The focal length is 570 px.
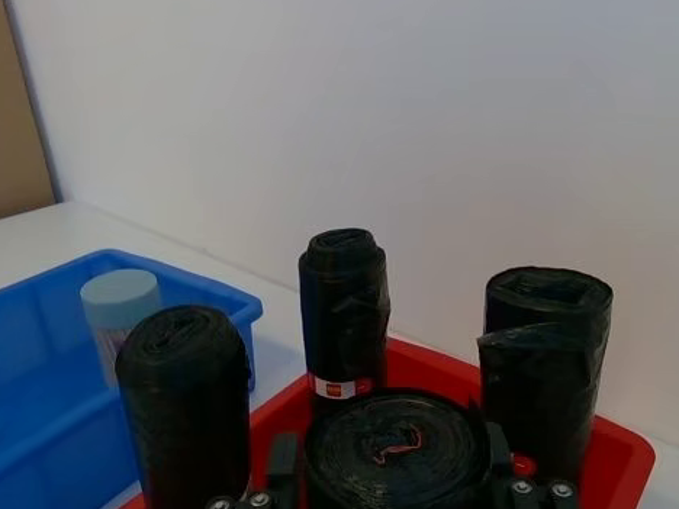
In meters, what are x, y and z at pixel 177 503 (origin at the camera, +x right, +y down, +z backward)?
(-0.056, 0.087, -0.199)

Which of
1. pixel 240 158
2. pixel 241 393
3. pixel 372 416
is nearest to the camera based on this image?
pixel 372 416

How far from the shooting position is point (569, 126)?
33.4cm

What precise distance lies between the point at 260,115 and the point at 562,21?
0.882ft

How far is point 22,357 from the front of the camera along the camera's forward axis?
0.435m

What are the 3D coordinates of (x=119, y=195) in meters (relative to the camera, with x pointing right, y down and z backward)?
(-0.267, -0.072, -0.715)

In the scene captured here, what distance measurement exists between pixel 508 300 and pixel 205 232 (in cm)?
46.3

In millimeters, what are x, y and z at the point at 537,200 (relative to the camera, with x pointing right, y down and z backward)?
(128, -35, -363)

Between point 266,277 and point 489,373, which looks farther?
point 266,277

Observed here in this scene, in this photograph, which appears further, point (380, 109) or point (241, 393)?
point (380, 109)

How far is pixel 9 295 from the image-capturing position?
1.376ft

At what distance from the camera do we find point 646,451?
0.260 metres

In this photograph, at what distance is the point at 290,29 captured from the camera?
44.9 centimetres

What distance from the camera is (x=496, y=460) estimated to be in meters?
0.139

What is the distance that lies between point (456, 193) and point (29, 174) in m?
0.619

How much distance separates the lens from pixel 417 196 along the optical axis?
1.395 ft

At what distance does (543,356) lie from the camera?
202 mm

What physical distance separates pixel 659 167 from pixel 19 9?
717 millimetres

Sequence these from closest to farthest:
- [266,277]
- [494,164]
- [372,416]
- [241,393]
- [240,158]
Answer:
[372,416], [241,393], [494,164], [240,158], [266,277]

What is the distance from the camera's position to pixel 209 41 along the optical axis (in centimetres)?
51.1

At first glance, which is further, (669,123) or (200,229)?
(200,229)

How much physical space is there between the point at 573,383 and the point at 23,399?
383mm

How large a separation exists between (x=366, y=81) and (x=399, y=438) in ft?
1.058
